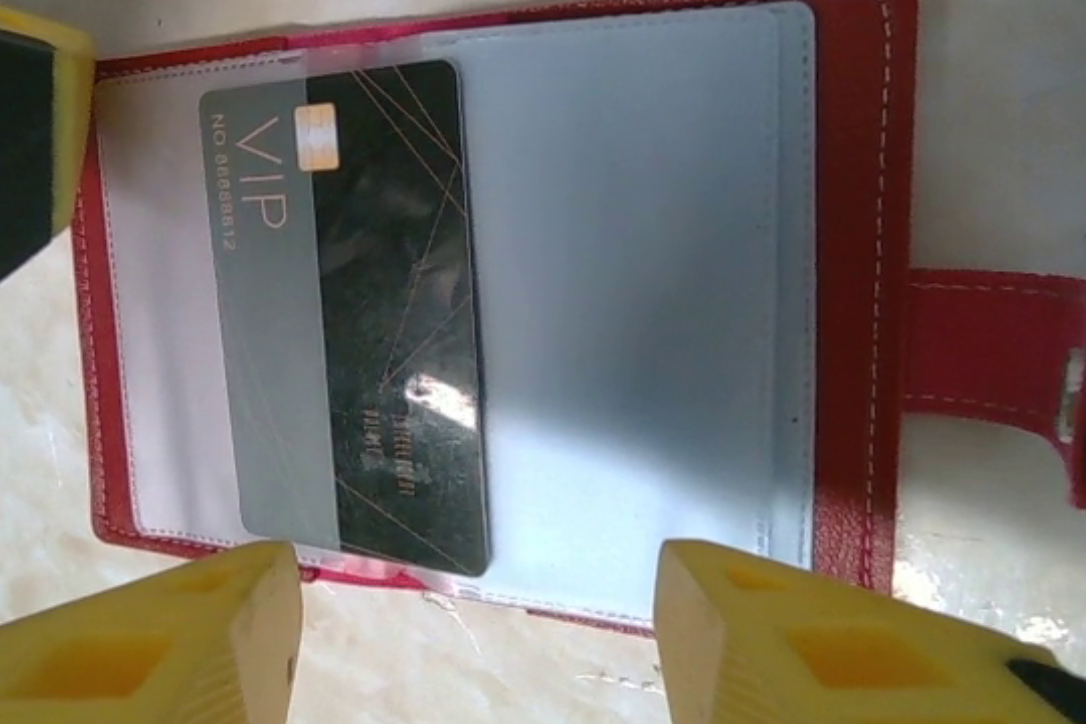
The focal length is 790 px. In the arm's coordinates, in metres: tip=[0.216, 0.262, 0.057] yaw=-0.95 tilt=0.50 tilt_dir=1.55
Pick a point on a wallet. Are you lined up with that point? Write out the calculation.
Wallet: pixel (684, 332)
Going straight down, the gripper lands at: (579, 454)
Error right in the picture ≈ 0.017 m
Error up in the picture ≈ 0.021 m
Picture right, in the arm's axes = (cos(yaw), sin(yaw)) = (cos(-0.95), sin(-0.95)) = (0.582, -0.813)
Picture up, in the arm's axes = (-sin(yaw), cos(yaw)) = (0.813, 0.582)
Move = error right · picture right + error up · picture up = 0.017 · (0.582, -0.813) + 0.021 · (0.813, 0.582) = (0.027, -0.002) m
Target = tip + move = (0.216, 0.262) + (0.027, -0.002) = (0.243, 0.260) m
Distance to move = √(0.027² + (-0.002)²) = 0.027 m
Lined up (within 0.02 m)? 0.027 ≥ 0.02, so no
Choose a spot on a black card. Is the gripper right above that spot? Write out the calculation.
Black card: pixel (336, 171)
Going straight down, the gripper lands at: (579, 454)
Error right in the picture ≈ -0.043 m
Error up in the picture ≈ 0.046 m
Picture right, in the arm's axes = (cos(yaw), sin(yaw)) = (cos(-0.95), sin(-0.95)) = (0.582, -0.813)
Picture up, in the arm's axes = (-sin(yaw), cos(yaw)) = (0.813, 0.582)
Move = error right · picture right + error up · picture up = -0.043 · (0.582, -0.813) + 0.046 · (0.813, 0.582) = (0.012, 0.062) m
Target = tip + move = (0.216, 0.262) + (0.012, 0.062) = (0.228, 0.324) m
Distance to move = √(0.012² + 0.062²) = 0.063 m
Lined up (within 0.02 m)? 0.063 ≥ 0.02, so no
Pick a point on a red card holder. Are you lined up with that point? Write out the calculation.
Red card holder: pixel (899, 330)
Going straight down, the gripper lands at: (579, 454)
Error right in the picture ≈ 0.046 m
Error up in the picture ≈ 0.023 m
Picture right, in the arm's axes = (cos(yaw), sin(yaw)) = (cos(-0.95), sin(-0.95)) = (0.582, -0.813)
Picture up, in the arm's axes = (-sin(yaw), cos(yaw)) = (0.813, 0.582)
Move = error right · picture right + error up · picture up = 0.046 · (0.582, -0.813) + 0.023 · (0.813, 0.582) = (0.045, -0.024) m
Target = tip + move = (0.216, 0.262) + (0.045, -0.024) = (0.261, 0.238) m
Distance to move = √(0.045² + (-0.024)²) = 0.051 m
Lined up (within 0.02 m)? 0.051 ≥ 0.02, so no
